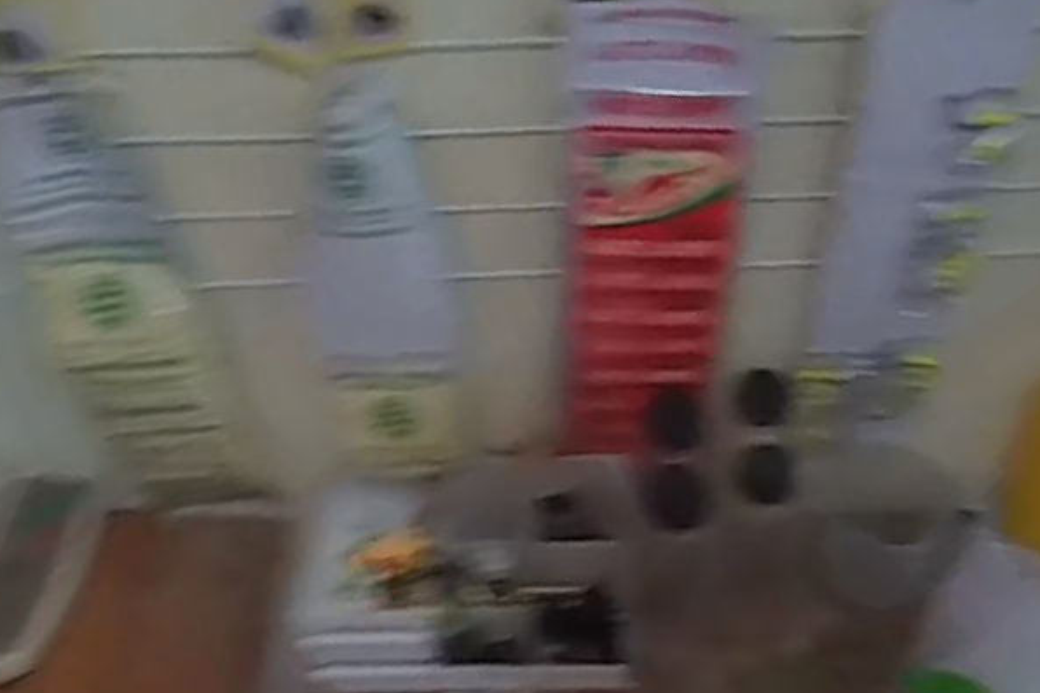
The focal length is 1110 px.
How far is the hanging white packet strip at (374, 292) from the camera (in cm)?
72.7
